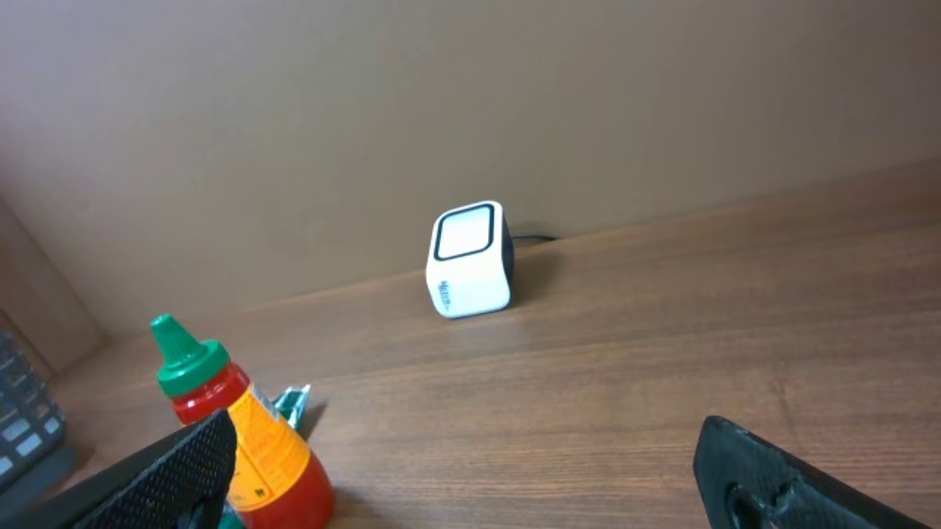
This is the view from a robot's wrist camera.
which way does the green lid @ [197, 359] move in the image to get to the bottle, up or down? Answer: down
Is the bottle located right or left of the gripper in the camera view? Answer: left
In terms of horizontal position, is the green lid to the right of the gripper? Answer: no
